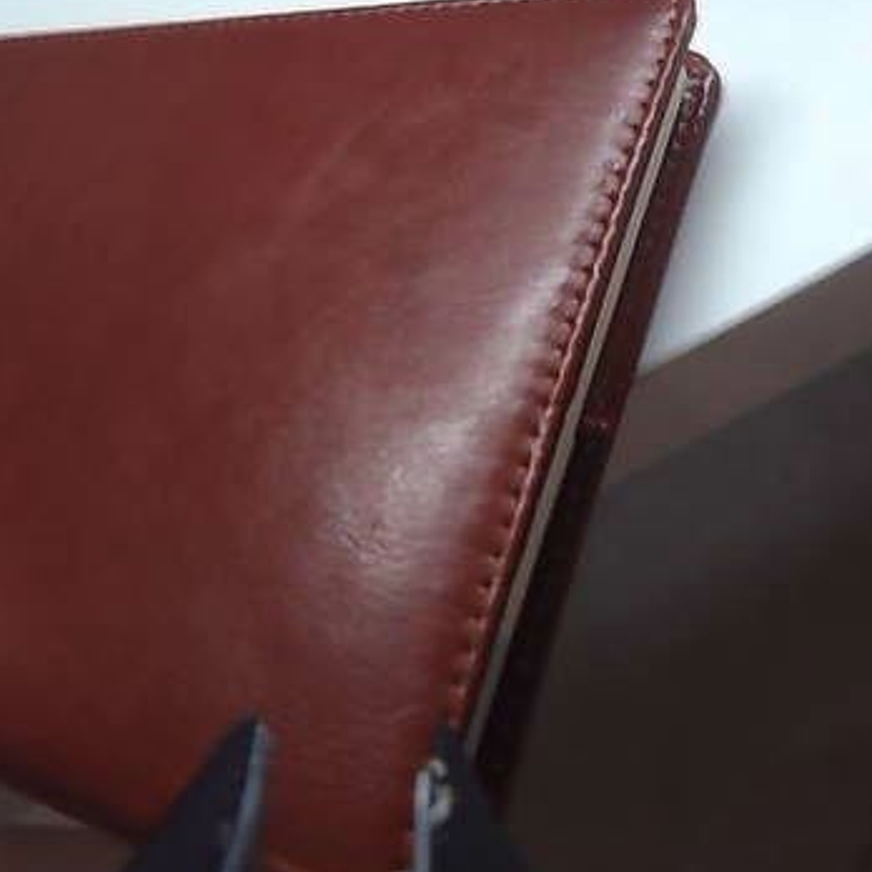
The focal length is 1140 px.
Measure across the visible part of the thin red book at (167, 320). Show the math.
Real span ≈ 15.0 cm
Edges: (25, 791), (258, 19)
Span in the image = √((258 − 25)² + (791 − 19)²) = 806 px
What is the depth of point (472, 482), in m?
0.15
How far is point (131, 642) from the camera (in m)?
0.17
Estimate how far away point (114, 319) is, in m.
0.21
